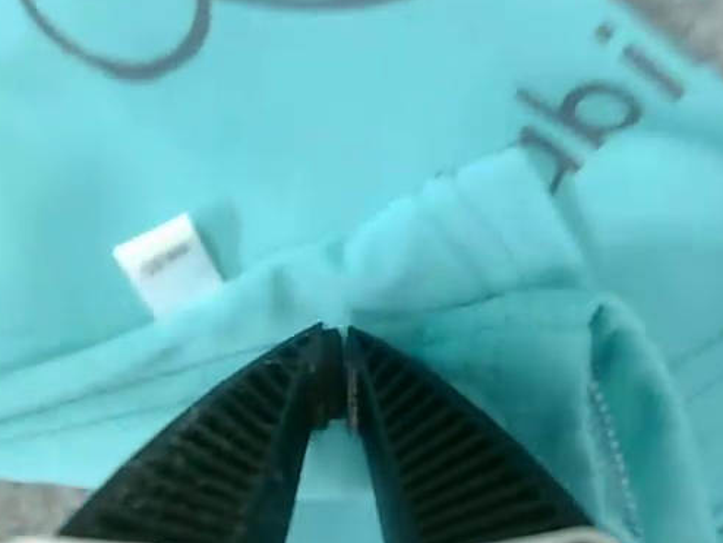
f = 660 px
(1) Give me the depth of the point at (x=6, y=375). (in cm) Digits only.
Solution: 14
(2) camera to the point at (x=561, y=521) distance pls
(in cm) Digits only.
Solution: 9
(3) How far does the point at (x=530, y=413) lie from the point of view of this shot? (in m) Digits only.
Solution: 0.13
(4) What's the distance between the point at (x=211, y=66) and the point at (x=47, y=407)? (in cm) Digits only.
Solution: 8
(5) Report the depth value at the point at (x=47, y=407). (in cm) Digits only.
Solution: 14
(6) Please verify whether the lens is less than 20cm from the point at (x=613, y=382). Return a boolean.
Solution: True
